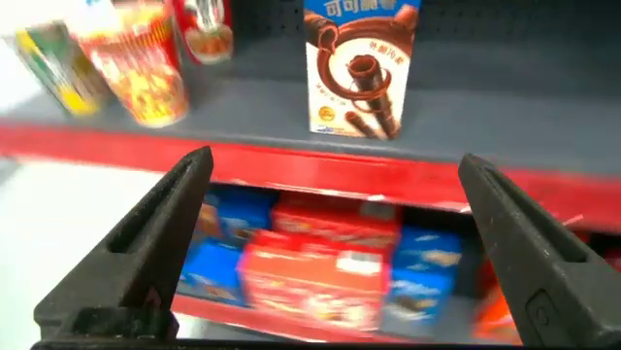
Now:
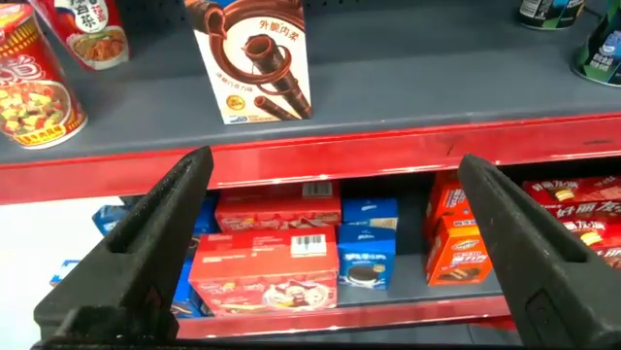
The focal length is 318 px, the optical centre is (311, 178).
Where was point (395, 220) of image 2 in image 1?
[453, 257]
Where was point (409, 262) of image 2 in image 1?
[460, 305]
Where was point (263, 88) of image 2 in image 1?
[356, 105]
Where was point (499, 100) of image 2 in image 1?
[606, 156]
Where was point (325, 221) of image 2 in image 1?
[381, 242]
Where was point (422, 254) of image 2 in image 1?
[475, 299]
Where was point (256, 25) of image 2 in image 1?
[365, 46]
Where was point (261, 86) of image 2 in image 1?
[355, 102]
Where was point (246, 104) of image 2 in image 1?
[336, 117]
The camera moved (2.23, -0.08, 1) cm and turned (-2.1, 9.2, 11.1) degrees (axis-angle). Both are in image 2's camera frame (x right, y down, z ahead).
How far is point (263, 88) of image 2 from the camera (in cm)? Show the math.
Same point in image 1: (356, 105)
Lens distortion: small
Corrected for the turn = (356, 105) rotated by (2.1, -9.2, -11.1) degrees = (289, 91)
Parallax in x = 289 - 263 = 26 px
Pixels from centre = 289 - 311 = -22 px
Depth = (focal length * move right - pixels from centre * move ahead) / parallax = (318 * 2.23 - (-22) * 1) / 26 = (709.14 - (-22)) / 26 = 731.14 / 26 = 28.1 cm
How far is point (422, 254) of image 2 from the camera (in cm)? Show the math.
Same point in image 1: (475, 299)
Lens distortion: small
Corrected for the turn = (475, 299) rotated by (2.1, -9.2, -11.1) degrees = (431, 252)
Parallax in x = 431 - 422 = 9 px, too small to triangulate
Estimated depth ~ 64.5 cm
